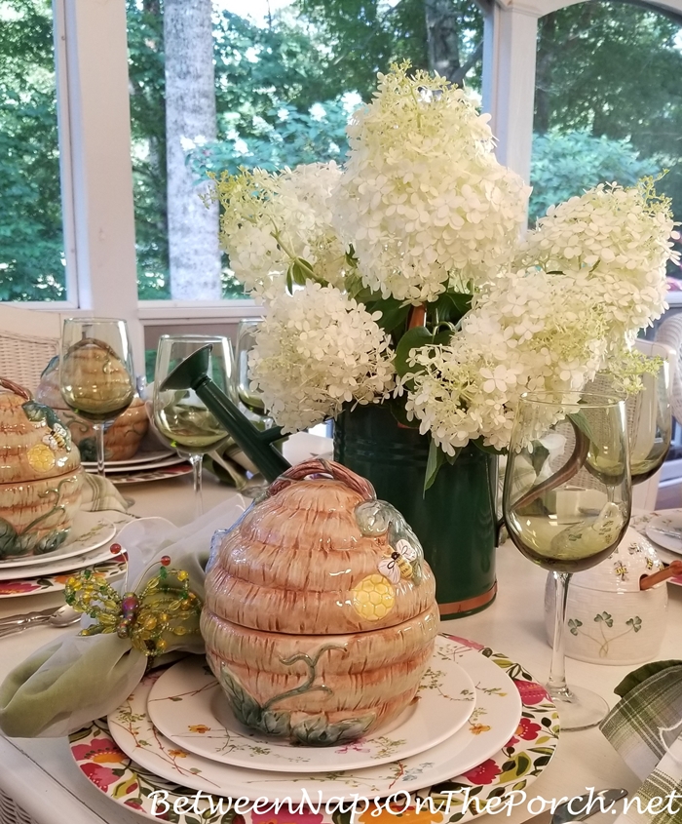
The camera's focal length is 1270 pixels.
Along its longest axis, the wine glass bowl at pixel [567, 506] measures 22.8 cm.
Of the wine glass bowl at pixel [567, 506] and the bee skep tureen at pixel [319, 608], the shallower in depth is the bee skep tureen.
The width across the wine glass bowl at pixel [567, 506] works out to 8.6 cm.
